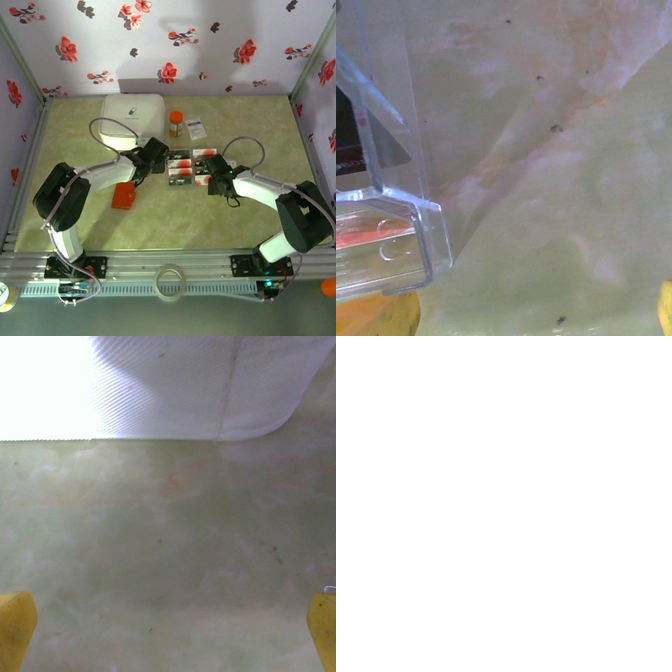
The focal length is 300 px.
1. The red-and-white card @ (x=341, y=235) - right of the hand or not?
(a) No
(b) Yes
a
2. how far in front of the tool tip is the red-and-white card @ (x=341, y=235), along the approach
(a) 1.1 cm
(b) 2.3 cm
a
